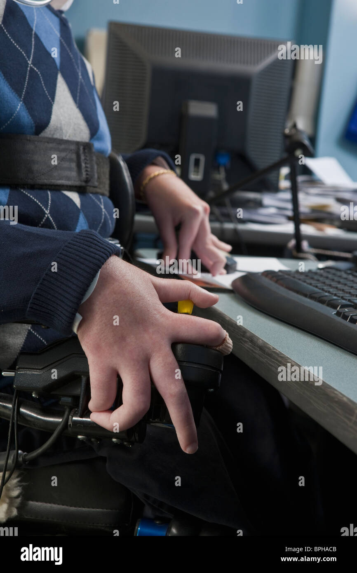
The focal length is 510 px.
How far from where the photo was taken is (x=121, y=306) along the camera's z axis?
1.51ft

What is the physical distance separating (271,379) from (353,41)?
386 centimetres

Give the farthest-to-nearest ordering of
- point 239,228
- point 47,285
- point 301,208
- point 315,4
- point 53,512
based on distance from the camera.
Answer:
point 315,4
point 301,208
point 239,228
point 53,512
point 47,285

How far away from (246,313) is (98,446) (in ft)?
0.78

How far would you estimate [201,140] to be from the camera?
61.7 inches

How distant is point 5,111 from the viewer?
61 centimetres

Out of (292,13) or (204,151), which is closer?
(204,151)

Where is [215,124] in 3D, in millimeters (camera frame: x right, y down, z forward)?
(114, -498, 1565)

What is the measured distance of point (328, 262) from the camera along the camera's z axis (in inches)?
49.3

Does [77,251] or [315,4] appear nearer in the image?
[77,251]

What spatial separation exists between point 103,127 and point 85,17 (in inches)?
128

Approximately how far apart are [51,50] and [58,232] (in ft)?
1.12

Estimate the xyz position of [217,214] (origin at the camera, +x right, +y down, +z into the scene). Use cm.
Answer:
(12, -22, 153)

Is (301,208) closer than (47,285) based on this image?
No

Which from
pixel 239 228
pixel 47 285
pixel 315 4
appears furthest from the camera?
pixel 315 4

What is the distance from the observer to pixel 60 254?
0.47 m

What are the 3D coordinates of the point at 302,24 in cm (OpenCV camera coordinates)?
(95, -200, 389)

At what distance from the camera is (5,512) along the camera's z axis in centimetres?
58

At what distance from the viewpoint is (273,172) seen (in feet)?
5.56

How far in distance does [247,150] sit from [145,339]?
1.30 meters

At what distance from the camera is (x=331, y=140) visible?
12.5 ft

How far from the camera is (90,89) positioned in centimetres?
79

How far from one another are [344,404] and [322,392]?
0.08 ft
